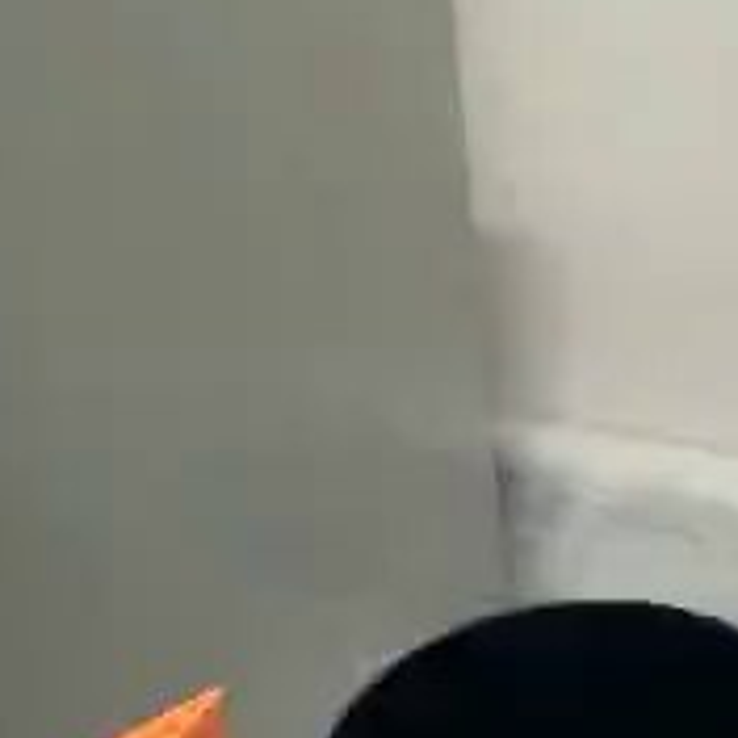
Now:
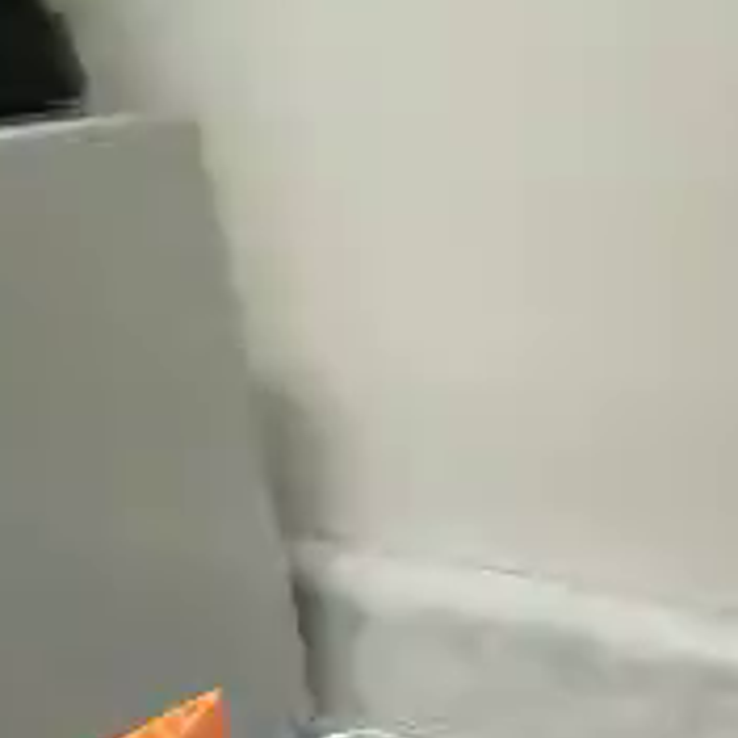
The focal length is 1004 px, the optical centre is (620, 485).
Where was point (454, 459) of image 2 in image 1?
[687, 314]
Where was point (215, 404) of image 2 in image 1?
[438, 218]
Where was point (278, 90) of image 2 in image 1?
out of view
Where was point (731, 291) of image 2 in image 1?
out of view
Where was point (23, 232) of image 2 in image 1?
out of view
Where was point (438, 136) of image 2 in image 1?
out of view
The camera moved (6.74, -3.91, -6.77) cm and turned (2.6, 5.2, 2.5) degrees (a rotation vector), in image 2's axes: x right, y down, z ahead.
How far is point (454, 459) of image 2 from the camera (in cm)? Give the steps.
Same point in image 1: (687, 314)
Lens distortion: small
Corrected for the turn = (687, 314) rotated by (-2.6, -5.2, -2.5) degrees = (589, 360)
Disparity in x = 589 - 454 = 135 px
Pixels from centre = 589 - 620 = -31 px
Depth = (focal length * move right - pixels from centre * move ahead) / disparity = (1004 * 6.74 - (-31) * (-6.77)) / 135 = (6766.96 - 209.87) / 135 = 6557.09 / 135 = 48.6 cm
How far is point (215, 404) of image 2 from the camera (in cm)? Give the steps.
Same point in image 1: (438, 218)
Lens distortion: small
Corrected for the turn = (438, 218) rotated by (-2.6, -5.2, -2.5) degrees = (334, 271)
Disparity in y = 271 - 404 = -133 px
Pixels from centre = 271 - 485 = -214 px
Depth = (focal length * move down - pixels from centre * move ahead) / disparity = (1004 * (-3.91) - (-214) * (-6.77)) / (-133) = (-3925.64 - 1448.78) / (-133) = -5374.42 / (-133) = 40.4 cm
